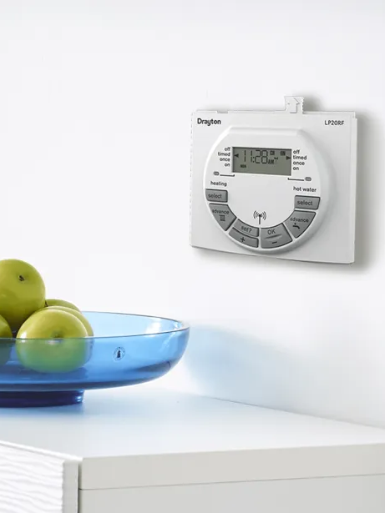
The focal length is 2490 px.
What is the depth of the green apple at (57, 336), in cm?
220.7
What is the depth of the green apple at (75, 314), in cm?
226.8
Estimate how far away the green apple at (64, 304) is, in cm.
233.2
